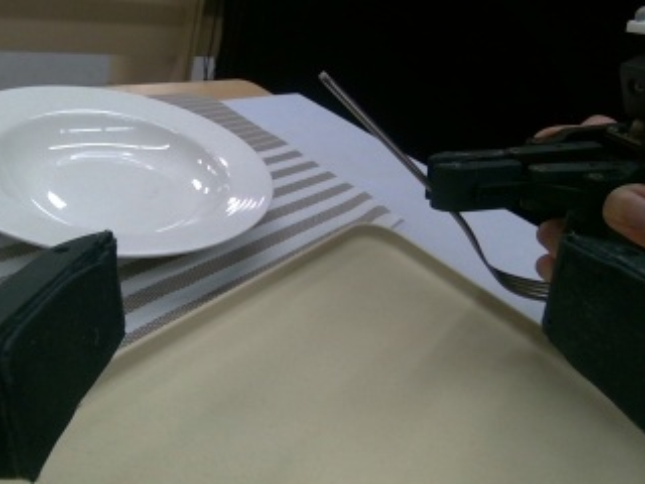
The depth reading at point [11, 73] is 1.793m.
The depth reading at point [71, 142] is 0.311m.
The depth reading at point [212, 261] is 0.279m.
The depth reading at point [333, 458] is 0.198m.
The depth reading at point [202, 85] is 0.587m.
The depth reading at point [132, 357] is 0.194m.
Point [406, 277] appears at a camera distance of 0.334m.
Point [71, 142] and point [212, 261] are 0.149m apart.
